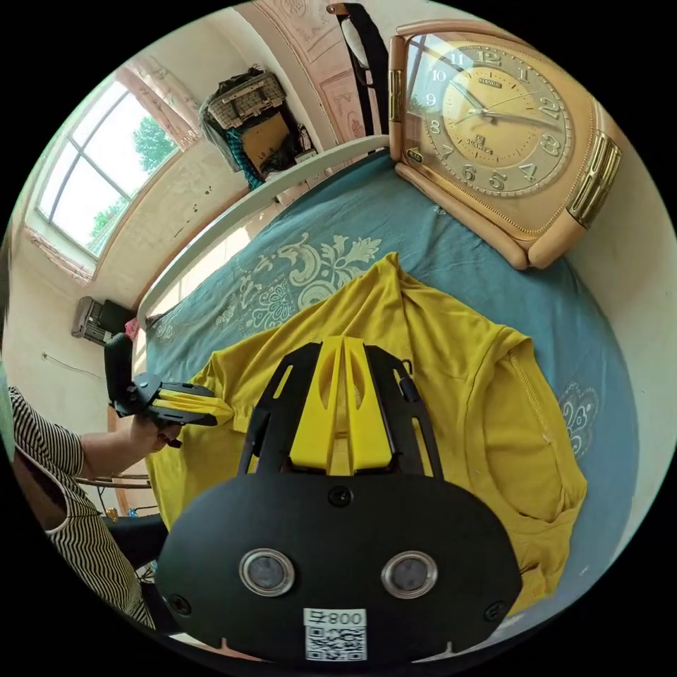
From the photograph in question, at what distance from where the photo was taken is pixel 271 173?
4.044 feet

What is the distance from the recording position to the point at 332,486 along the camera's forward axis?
47mm

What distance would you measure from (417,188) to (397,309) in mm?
307

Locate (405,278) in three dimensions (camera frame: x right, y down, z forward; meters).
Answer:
(0.090, -0.090, 0.257)

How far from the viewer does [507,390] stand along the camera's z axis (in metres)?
0.178

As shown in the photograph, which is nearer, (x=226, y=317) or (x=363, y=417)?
(x=363, y=417)

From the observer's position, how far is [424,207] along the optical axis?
303mm

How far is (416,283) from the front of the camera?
0.255 m

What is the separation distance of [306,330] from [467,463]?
0.861 ft

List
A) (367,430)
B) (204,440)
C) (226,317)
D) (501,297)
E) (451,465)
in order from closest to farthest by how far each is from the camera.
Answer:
(367,430) → (451,465) → (501,297) → (204,440) → (226,317)

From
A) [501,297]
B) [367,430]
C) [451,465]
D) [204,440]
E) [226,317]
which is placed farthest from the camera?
[226,317]

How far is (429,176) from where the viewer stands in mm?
283

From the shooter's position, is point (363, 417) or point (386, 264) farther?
point (386, 264)

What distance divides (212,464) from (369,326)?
1.141ft

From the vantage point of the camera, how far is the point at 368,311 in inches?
9.94

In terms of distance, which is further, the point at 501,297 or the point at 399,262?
the point at 399,262

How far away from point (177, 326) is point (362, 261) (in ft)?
1.711

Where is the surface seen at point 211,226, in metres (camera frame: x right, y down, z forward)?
(-0.300, -0.271, 0.354)

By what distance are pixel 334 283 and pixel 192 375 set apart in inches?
14.43

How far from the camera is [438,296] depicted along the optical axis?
233mm

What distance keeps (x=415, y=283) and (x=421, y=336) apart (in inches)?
3.30

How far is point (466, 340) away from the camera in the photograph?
0.676ft

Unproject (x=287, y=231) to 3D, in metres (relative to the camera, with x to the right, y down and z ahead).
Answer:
(-0.119, -0.248, 0.390)
